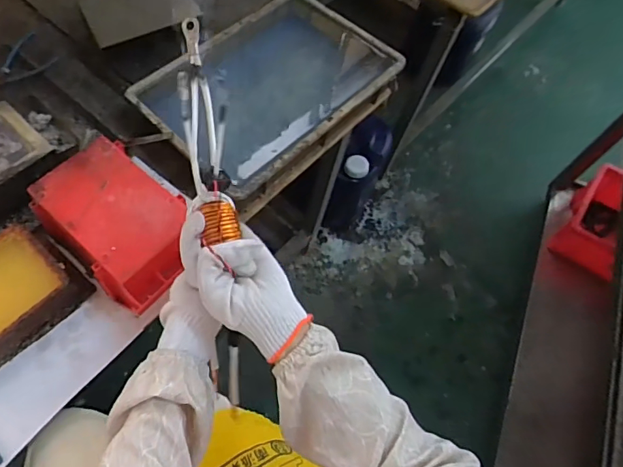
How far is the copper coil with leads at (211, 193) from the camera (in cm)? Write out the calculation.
Edge pixels: (192, 16), (223, 268)
Actual span ≈ 26.8 cm
Span in pixels = √((223 − 192)² + (268 − 16)²) = 254 px
Focal length ≈ 460 px
Distance = focal length × actual span / span in pixels = 460 × 26.8 / 254 = 48.5 cm
